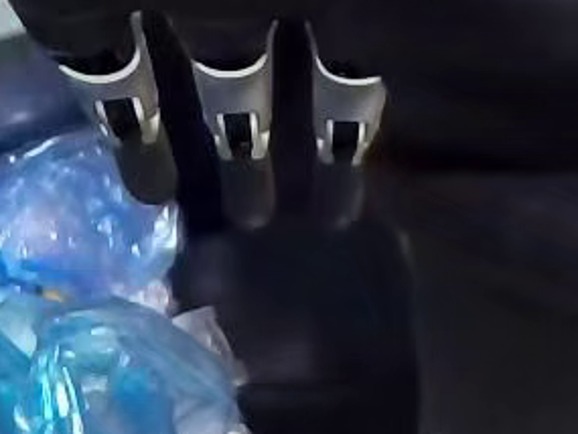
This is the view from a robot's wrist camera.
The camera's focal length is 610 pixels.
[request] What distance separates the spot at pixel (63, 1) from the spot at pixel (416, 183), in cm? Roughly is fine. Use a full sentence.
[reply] The spot at pixel (63, 1) and the spot at pixel (416, 183) are 5 cm apart.
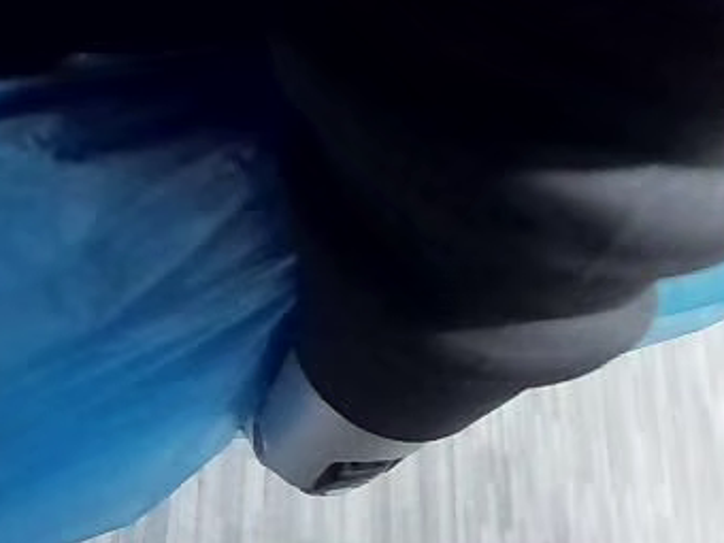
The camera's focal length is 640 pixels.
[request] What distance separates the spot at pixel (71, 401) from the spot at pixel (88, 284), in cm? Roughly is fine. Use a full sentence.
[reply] The spot at pixel (71, 401) and the spot at pixel (88, 284) are 2 cm apart.
